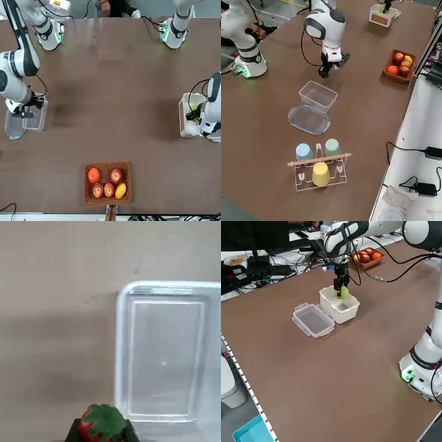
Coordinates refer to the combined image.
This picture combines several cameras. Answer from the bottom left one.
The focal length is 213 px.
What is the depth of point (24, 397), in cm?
29.5
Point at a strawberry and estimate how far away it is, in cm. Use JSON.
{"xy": [102, 429], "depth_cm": 13.2}
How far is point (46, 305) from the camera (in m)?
0.263
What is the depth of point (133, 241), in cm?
24.5
